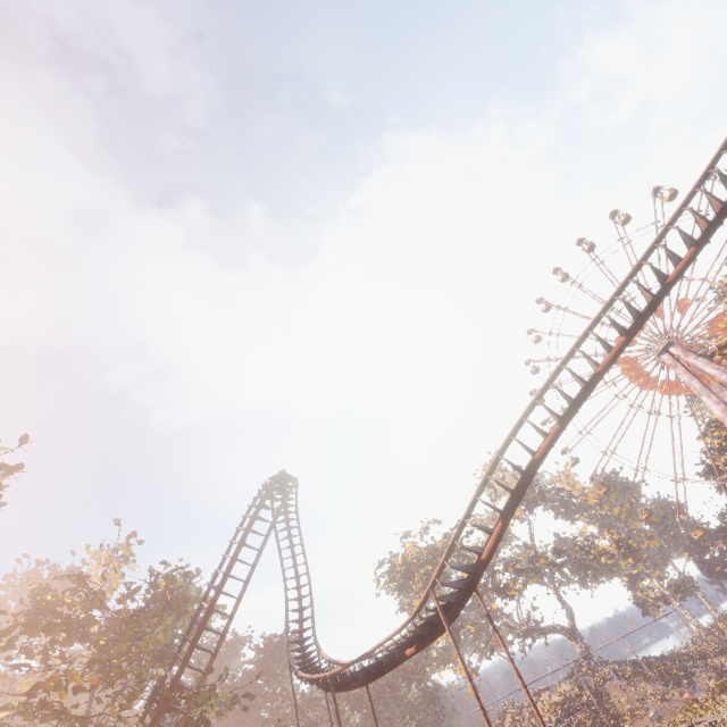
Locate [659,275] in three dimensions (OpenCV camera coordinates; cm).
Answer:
(1217, -362, 1495)

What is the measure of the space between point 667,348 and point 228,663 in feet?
327

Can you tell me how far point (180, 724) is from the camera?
63.1 ft

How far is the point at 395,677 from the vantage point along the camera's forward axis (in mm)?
67375

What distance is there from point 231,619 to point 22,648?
39.3ft

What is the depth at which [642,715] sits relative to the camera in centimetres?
3716

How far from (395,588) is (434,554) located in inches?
1236

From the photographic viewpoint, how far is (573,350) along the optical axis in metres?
15.2

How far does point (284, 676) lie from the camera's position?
65.2 m

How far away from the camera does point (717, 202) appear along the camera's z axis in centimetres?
1468

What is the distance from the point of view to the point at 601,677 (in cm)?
4284

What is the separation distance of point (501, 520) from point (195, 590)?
80.9 feet

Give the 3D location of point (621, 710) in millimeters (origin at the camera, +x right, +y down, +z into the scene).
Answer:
(27060, 36338, 38062)

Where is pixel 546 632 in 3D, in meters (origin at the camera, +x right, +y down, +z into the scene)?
(24.49, 35.87, 48.53)

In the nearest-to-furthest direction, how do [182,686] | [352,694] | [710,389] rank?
1. [182,686]
2. [710,389]
3. [352,694]

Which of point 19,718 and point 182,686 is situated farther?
point 19,718

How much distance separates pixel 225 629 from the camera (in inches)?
822

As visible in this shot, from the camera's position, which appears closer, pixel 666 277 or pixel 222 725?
pixel 666 277

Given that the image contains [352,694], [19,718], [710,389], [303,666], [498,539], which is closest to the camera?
[498,539]

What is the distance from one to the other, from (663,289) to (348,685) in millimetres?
25009

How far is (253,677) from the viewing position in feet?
205

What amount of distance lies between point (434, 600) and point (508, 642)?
5601 cm

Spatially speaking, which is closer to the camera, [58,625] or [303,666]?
[58,625]
